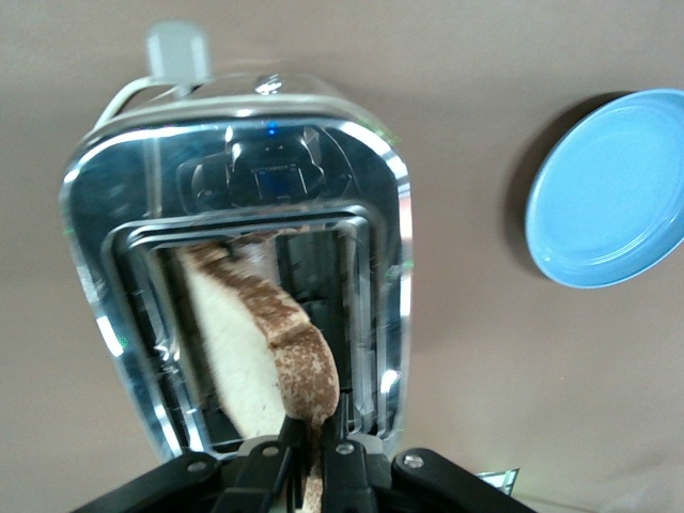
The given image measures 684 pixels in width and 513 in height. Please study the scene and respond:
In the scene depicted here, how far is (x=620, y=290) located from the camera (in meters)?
0.482

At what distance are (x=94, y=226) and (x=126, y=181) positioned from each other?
2.5 centimetres

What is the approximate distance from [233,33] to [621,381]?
62.5 centimetres

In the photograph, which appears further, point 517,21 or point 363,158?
point 517,21

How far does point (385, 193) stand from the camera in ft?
0.601

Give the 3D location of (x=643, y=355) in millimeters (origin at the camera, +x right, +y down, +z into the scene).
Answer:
(396, 125, 544)

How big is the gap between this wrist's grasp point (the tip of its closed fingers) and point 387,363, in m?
0.076

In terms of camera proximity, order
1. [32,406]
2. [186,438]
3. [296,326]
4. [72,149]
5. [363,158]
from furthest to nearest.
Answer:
[32,406], [72,149], [186,438], [363,158], [296,326]

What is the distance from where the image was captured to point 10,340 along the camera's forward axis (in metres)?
0.388

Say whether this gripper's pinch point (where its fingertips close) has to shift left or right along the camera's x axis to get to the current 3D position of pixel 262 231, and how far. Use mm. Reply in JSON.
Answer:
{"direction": "left", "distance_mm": 26}

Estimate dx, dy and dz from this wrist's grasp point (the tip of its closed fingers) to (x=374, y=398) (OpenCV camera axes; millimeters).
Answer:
(28, 20, 83)

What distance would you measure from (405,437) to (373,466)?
18.53 inches

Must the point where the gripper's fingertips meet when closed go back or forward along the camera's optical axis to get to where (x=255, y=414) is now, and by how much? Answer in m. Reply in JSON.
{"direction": "forward", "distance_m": 0.021}

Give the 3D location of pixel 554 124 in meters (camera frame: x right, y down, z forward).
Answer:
(0.189, -0.124, 0.373)

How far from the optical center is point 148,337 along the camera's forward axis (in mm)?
198

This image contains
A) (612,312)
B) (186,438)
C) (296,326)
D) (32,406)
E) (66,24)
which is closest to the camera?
(296,326)

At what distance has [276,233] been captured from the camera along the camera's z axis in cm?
18.4

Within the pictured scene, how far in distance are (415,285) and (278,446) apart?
327mm

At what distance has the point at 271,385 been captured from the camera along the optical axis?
17.3cm

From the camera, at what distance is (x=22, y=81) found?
0.293 metres

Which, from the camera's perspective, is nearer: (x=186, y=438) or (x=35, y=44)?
(x=186, y=438)

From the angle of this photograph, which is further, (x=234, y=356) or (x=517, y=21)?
(x=517, y=21)

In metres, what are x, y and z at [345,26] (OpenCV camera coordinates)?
(0.000, -0.177, 0.310)

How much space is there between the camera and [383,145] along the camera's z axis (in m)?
0.174

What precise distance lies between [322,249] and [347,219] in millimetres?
24

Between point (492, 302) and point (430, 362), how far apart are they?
0.101 m

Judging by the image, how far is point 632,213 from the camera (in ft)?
1.387
